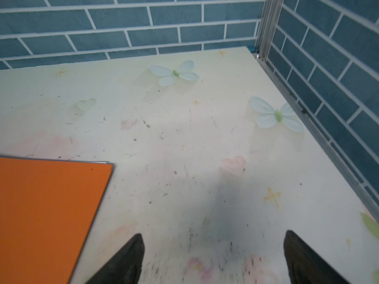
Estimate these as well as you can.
Operator: If the gripper moves 2 inches in the direction it points, is it still short of the folder at 37,213, or not?
Robot: Yes
Operator: Left of the end effector or right of it, where's the folder at 37,213?
Robot: Left
